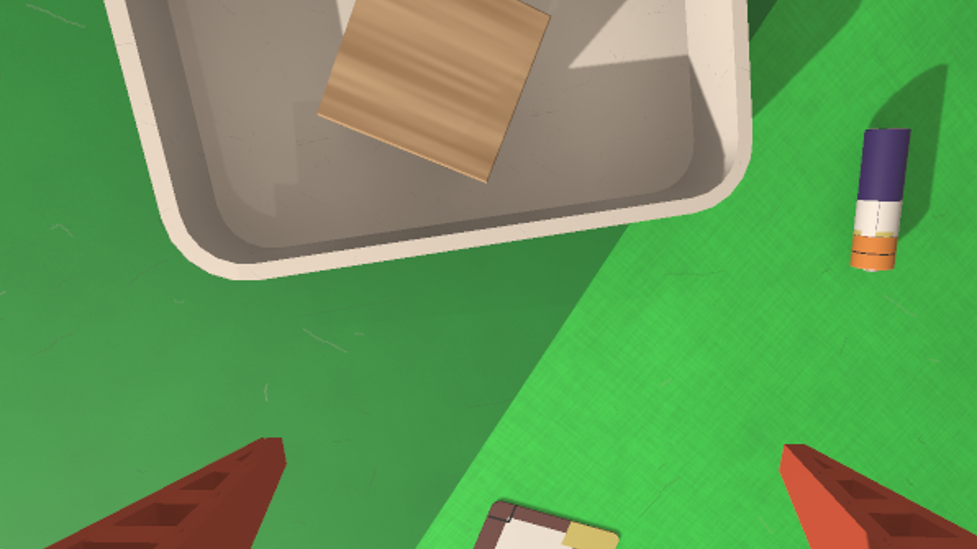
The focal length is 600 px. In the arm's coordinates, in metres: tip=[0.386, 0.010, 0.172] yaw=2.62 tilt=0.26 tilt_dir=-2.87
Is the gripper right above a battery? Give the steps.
Battery: pixel (879, 199)
Spot straight below the gripper: (482, 324)
Gap right in the image ≈ 0.140 m
Gap up in the image ≈ 0.044 m
Image right, in the arm's axes = (cos(yaw), sin(yaw)) = (cos(2.62), sin(2.62)) = (-0.867, 0.498)
Image up, in the arm's axes = (-sin(yaw), cos(yaw)) = (-0.498, -0.867)
Move = gap right × image right + gap up × image up = 0.140 × (-0.867, 0.498) + 0.044 × (-0.498, -0.867) = (-0.143, 0.032) m
Goal = tip + move = (0.386, 0.010) + (-0.143, 0.032) = (0.243, 0.042) m
Length of the move = √((-0.143)² + 0.032²) = 0.147 m
Lined up (within 0.02 m)? 0.147 ≥ 0.02, so no
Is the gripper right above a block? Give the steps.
Block: pixel (433, 61)
Spot straight below the gripper: (482, 324)
Gap right in the image ≈ -0.017 m
Gap up in the image ≈ 0.079 m
Image right, in the arm's axes = (cos(yaw), sin(yaw)) = (cos(2.62), sin(2.62)) = (-0.867, 0.498)
Image up, in the arm's axes = (-sin(yaw), cos(yaw)) = (-0.498, -0.867)
Move = gap right × image right + gap up × image up = -0.017 × (-0.867, 0.498) + 0.079 × (-0.498, -0.867) = (-0.025, -0.077) m
Goal = tip + move = (0.386, 0.010) + (-0.025, -0.077) = (0.361, -0.067) m
Length of the move = √((-0.025)² + (-0.077)²) = 0.081 m
Lined up (within 0.02 m)? 0.081 ≥ 0.02, so no
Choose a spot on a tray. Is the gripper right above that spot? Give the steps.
Tray: pixel (279, 5)
Spot straight below the gripper: (482, 324)
Gap right in the image ≈ -0.060 m
Gap up in the image ≈ 0.100 m
Image right, in the arm's axes = (cos(yaw), sin(yaw)) = (cos(2.62), sin(2.62)) = (-0.867, 0.498)
Image up, in the arm's axes = (-sin(yaw), cos(yaw)) = (-0.498, -0.867)
Move = gap right × image right + gap up × image up = -0.060 × (-0.867, 0.498) + 0.100 × (-0.498, -0.867) = (0.002, -0.117) m
Goal = tip + move = (0.386, 0.010) + (0.002, -0.117) = (0.388, -0.107) m
Length of the move = √(0.002² + (-0.117)²) = 0.117 m
Lined up (within 0.02 m)? 0.117 ≥ 0.02, so no
